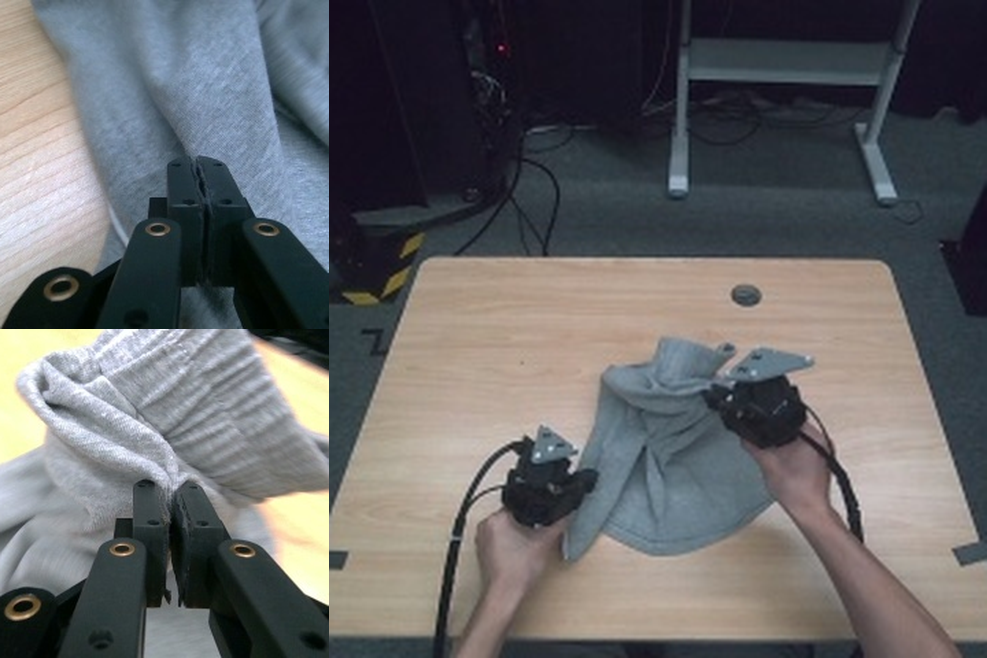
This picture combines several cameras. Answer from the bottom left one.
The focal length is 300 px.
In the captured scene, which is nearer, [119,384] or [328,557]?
[119,384]

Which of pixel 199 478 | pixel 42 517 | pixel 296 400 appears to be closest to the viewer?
pixel 199 478

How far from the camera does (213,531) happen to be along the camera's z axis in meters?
0.081

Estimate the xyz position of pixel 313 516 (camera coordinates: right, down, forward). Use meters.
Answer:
(0.124, 0.019, 0.259)

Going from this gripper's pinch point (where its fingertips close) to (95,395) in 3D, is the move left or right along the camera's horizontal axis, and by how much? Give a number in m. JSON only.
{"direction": "left", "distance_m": 0.029}

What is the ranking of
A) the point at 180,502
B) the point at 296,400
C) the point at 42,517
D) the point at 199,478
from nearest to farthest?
the point at 180,502
the point at 199,478
the point at 42,517
the point at 296,400

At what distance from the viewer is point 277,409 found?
11.3 centimetres

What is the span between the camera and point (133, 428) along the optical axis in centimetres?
11.9

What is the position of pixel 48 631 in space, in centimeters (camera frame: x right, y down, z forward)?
(-2.2, 2.6, 5.3)

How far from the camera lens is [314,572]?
231 millimetres

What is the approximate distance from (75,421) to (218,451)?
0.225 feet

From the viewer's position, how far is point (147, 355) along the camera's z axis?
11.8 centimetres

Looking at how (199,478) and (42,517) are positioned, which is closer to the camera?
(199,478)

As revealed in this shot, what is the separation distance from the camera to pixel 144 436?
11.9 cm

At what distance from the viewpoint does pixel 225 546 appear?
7.7 cm

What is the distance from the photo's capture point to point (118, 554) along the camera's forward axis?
2.79 inches

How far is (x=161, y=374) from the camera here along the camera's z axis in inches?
5.20

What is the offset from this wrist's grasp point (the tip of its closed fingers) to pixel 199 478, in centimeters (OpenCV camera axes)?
(1.7, -1.5, 3.3)

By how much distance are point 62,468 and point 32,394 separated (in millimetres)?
38

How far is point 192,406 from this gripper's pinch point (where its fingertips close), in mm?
57

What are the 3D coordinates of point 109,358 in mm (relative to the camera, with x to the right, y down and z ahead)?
(-24, -58, 125)

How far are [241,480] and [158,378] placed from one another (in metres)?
0.064

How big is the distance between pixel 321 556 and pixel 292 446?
151 millimetres

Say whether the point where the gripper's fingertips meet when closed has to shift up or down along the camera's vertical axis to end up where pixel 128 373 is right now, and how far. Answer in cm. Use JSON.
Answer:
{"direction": "up", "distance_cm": 5.8}

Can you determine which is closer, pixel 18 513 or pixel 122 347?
pixel 122 347

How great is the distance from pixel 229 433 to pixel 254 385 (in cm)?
3.1

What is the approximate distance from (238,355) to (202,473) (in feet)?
0.194
